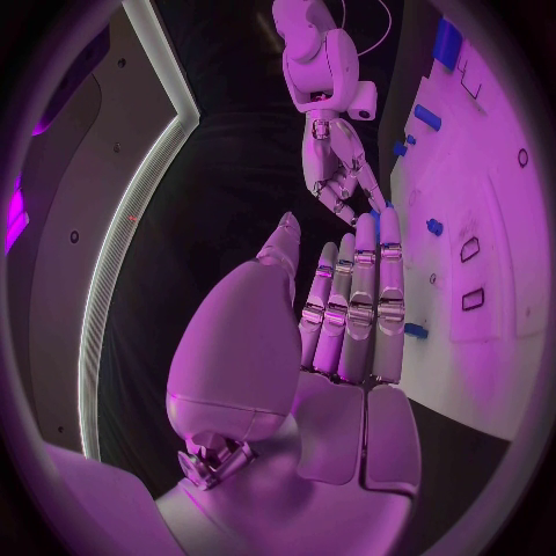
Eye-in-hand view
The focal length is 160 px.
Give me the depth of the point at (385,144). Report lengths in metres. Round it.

0.37m

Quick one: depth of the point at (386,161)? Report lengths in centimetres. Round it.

35cm

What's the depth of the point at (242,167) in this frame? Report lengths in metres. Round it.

0.76m

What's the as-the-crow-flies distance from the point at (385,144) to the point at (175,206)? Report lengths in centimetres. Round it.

107cm

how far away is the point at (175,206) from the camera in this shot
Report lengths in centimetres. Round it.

80cm

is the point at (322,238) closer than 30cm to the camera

no

